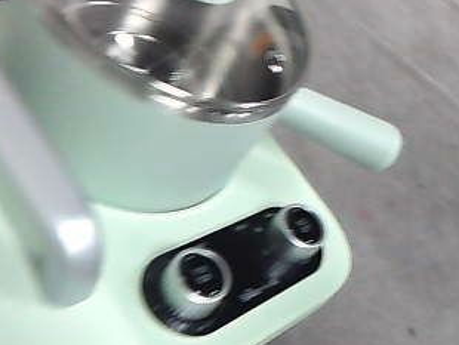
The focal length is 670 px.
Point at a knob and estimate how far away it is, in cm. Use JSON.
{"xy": [199, 279], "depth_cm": 34.5}
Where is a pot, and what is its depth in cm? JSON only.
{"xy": [162, 85], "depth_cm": 30.3}
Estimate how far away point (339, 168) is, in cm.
58.1
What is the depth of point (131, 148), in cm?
32.7
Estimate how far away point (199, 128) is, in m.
0.320
